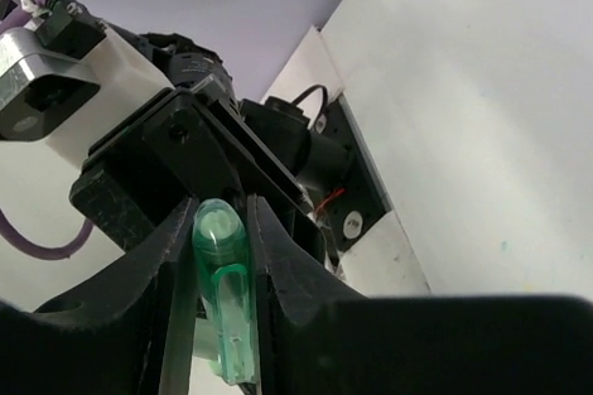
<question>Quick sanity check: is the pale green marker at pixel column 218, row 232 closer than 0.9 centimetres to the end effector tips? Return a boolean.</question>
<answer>false</answer>
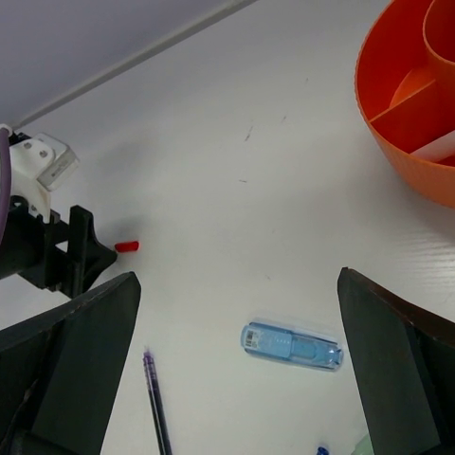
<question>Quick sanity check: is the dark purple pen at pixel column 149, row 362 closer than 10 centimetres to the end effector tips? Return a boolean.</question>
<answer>false</answer>
